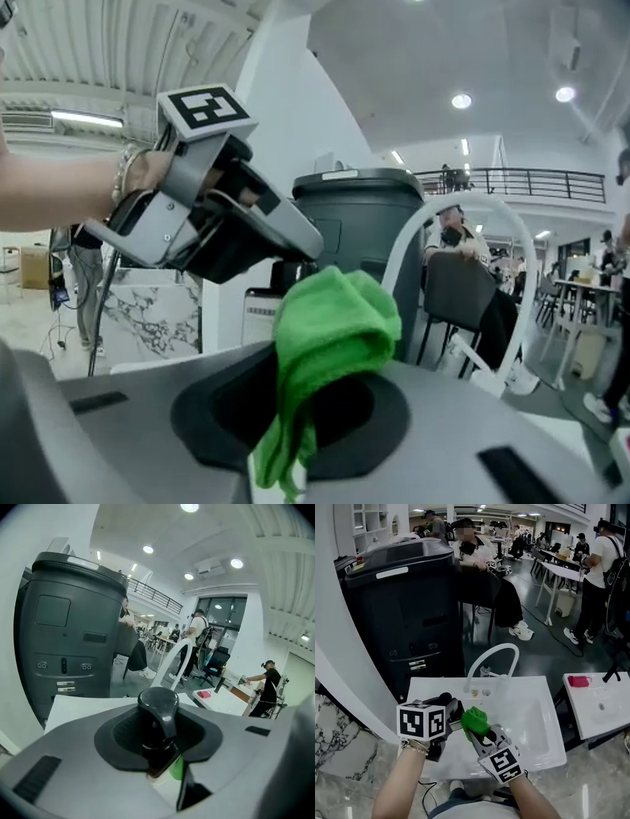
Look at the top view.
the depth at the point at 431,172?
Estimated at 480.9 cm.
Which is nearest the camera out of the point at 268,253 and the point at 401,222?
The point at 268,253, it seems.
how far between the point at 155,361 and the point at 401,222
Best guess: 117.4 cm.
Which is more close to camera, the point at 383,240 or the point at 266,186?
That's the point at 266,186.
How far from the camera would you say the point at 340,231 is?
Somewhere near 65.1 cm.
i need the depth for the point at 155,361
Close to 59.6 cm.
